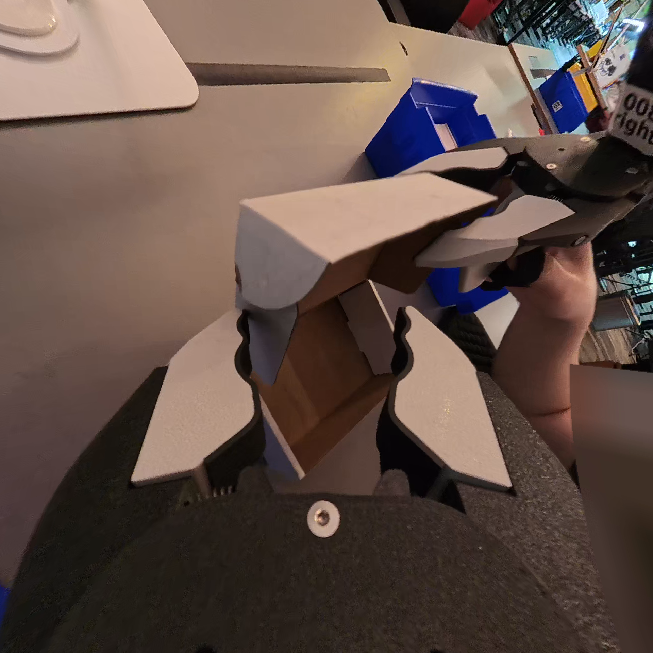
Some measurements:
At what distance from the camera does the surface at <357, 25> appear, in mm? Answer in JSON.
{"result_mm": 480}
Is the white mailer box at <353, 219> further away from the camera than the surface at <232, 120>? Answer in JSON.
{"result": false}
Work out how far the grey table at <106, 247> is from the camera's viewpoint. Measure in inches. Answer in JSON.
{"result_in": 7.8}
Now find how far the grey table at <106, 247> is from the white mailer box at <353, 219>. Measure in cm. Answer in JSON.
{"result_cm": 19.0}
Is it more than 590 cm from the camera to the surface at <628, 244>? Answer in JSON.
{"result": false}
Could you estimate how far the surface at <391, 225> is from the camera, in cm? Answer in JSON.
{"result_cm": 12.3}
